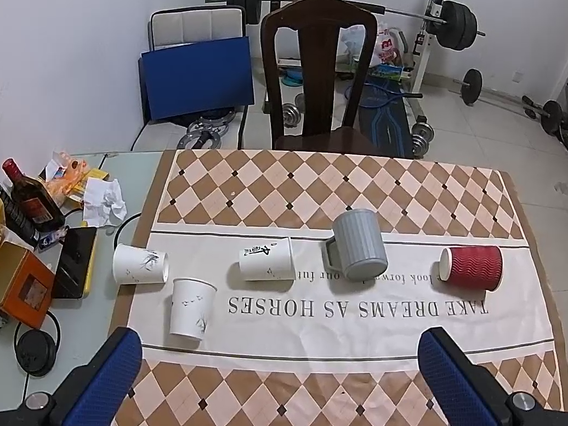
In this photo, the way the grey mug must go, left or right, to reach the white paper cup at x=191, y=295 is left.
For the grey mug at x=356, y=248 to end up where the orange box at x=17, y=283 is, the camera-frame move is 56.6 cm to the left, 6.1 cm down and 8.9 cm back.
In the image, the white paper cup at x=191, y=295 is, relative to the red ribbed cup at x=474, y=266, on the left.
